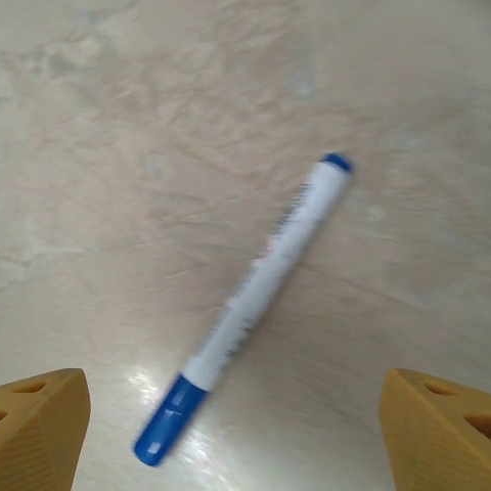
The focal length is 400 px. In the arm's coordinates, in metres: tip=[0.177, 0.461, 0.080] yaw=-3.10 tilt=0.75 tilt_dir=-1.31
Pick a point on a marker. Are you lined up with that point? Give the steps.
Marker: at (250, 307)
Spot straight below the gripper: (268, 373)
Error right in the picture ≈ -0.005 m
Error up in the picture ≈ 0.024 m
Picture right, in the arm's axes = (cos(yaw), sin(yaw)) = (cos(-3.10), sin(-3.10)) = (-0.999, -0.042)
Picture up, in the arm's axes = (-sin(yaw), cos(yaw)) = (0.042, -0.999)
Move = error right × picture right + error up × picture up = -0.005 × (-0.999, -0.042) + 0.024 × (0.042, -0.999) = (0.006, -0.024) m
New position = tip + move = (0.177, 0.461) + (0.006, -0.024) = (0.183, 0.437) m
Length of the move = √(0.006² + (-0.024)²) = 0.025 m
Lined up (within 0.02 m)? 0.025 ≥ 0.02, so no
